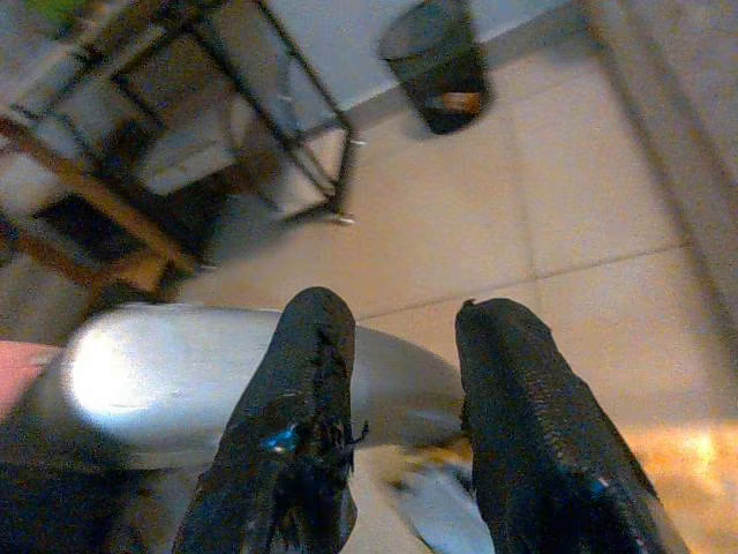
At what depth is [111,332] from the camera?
251mm

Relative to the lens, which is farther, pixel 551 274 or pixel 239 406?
pixel 551 274

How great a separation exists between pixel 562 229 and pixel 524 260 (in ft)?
0.314

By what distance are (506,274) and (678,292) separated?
289mm

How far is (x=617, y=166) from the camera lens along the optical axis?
0.931m

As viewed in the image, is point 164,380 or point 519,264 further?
point 519,264

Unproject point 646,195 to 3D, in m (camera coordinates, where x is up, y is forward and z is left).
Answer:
(0.146, 0.874, -0.519)

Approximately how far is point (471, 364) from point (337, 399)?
0.094 ft

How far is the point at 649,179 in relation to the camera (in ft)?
2.908

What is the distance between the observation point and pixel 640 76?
0.992 m

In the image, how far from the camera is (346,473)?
6.7cm

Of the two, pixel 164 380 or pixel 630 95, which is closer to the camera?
pixel 164 380

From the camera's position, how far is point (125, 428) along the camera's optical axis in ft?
0.778

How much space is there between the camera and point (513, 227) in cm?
99.2

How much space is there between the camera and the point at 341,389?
7.1 cm

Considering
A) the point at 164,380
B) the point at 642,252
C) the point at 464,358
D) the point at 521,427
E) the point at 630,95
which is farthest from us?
the point at 630,95

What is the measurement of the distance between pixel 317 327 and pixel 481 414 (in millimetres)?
30

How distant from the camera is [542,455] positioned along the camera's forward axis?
59 millimetres

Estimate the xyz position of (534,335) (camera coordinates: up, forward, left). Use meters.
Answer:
(-0.010, 0.080, -0.028)

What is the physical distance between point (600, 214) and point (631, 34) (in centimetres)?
36.0

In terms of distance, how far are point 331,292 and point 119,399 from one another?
7.67 inches

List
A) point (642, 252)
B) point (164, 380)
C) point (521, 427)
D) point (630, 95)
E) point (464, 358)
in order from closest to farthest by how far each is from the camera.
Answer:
point (521, 427), point (464, 358), point (164, 380), point (642, 252), point (630, 95)

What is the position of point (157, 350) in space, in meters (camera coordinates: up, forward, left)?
(-0.040, 0.248, 0.111)
